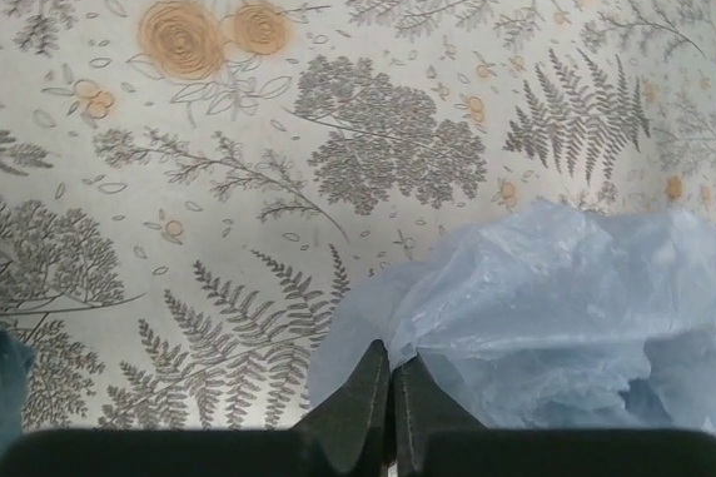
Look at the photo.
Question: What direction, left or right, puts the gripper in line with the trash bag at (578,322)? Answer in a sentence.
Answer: Aligning the TCP with the trash bag at (578,322) requires a shift to the right.

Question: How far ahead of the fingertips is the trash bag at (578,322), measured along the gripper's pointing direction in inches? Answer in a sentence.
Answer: The approach-axis offset between the TCP and the trash bag at (578,322) is 0.4 inches.

